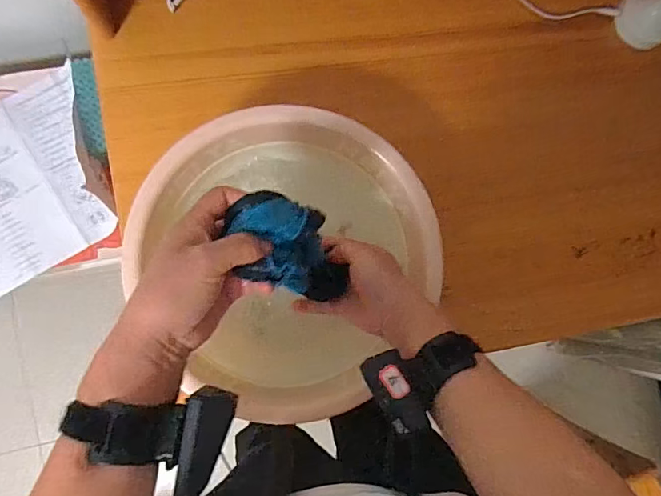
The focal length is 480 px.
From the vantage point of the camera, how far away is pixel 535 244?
25.09 inches

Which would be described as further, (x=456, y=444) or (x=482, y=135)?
(x=482, y=135)

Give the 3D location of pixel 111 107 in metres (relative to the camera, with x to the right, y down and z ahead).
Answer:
(-0.266, -0.170, 0.580)

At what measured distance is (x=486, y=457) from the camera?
34.9 centimetres

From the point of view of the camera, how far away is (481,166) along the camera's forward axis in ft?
2.171

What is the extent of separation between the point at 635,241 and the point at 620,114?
0.172 meters

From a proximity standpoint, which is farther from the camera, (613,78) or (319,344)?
(613,78)

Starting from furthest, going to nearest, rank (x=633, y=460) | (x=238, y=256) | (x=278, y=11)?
1. (x=633, y=460)
2. (x=278, y=11)
3. (x=238, y=256)

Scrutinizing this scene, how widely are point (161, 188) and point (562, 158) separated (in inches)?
20.38

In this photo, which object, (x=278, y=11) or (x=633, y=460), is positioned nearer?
(x=278, y=11)

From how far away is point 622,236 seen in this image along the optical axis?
64.4 centimetres

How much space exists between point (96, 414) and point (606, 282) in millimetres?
635

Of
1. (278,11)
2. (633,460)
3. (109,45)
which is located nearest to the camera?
(109,45)

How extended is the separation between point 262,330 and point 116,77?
1.155ft

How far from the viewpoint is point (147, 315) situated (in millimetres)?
307

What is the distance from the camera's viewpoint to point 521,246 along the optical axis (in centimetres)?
64.0

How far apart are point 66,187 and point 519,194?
734 millimetres

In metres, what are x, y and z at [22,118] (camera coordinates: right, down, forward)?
(-0.520, -0.218, 0.810)

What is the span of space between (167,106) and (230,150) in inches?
5.74

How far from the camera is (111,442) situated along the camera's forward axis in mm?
290

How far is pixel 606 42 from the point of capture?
653mm

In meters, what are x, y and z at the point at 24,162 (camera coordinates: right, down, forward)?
(-0.520, -0.145, 0.813)

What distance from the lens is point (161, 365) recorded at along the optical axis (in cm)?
31.8
